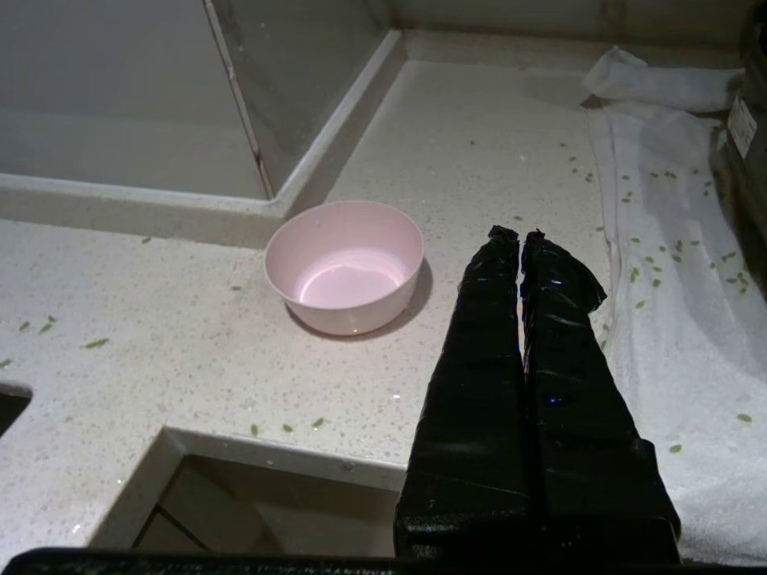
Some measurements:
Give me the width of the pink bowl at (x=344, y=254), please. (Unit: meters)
0.115 meters or so.
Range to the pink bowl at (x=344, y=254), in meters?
Its depth is about 0.441 meters.
